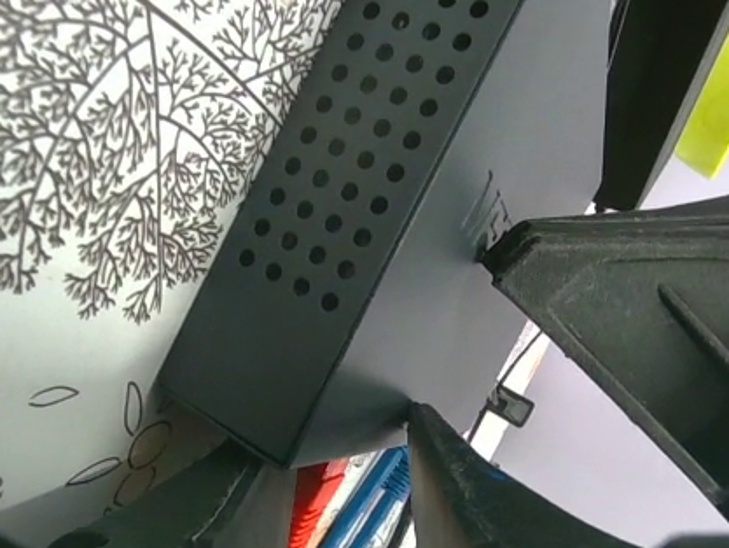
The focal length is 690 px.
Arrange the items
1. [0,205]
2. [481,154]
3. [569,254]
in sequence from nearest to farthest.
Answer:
[0,205] → [481,154] → [569,254]

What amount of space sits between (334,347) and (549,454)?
2.126 feet

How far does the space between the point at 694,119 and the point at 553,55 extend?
391 mm

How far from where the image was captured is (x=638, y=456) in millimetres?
654

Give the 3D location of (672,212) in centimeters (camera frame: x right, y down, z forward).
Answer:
(6.8, -1.3, 15.3)

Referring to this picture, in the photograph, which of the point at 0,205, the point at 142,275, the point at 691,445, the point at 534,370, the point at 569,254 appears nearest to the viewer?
the point at 0,205

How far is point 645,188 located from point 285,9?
24.6 cm

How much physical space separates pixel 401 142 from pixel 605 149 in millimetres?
218

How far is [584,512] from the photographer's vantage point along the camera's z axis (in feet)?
2.233

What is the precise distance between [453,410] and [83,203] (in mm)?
130

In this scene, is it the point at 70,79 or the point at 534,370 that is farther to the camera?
the point at 534,370

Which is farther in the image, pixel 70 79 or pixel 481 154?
pixel 481 154

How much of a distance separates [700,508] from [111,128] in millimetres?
699

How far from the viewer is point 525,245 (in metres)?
0.136

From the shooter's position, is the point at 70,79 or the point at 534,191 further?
the point at 534,191

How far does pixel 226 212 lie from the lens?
10.0cm

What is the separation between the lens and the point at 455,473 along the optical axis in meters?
0.098

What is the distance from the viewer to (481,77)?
99 mm

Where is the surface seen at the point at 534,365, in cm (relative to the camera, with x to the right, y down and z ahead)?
(15.1, 8.2, 61.1)

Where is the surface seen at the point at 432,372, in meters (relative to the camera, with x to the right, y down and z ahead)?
(0.015, 0.021, 0.147)

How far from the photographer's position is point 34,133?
0.220 ft

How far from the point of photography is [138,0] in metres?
0.072

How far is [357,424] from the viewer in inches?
4.64
